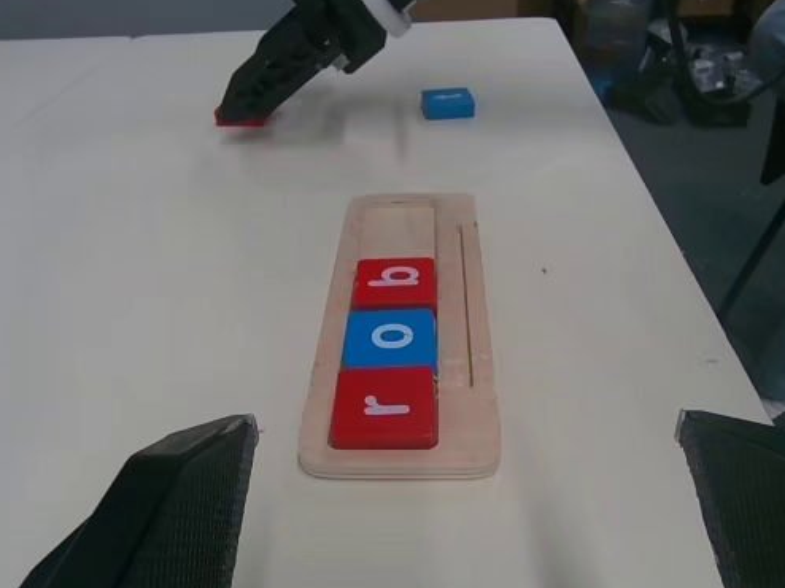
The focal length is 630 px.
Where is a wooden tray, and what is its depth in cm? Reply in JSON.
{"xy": [386, 226], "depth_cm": 27.5}
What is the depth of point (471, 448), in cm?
18.2
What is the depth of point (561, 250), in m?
0.268
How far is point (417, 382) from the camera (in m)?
0.196
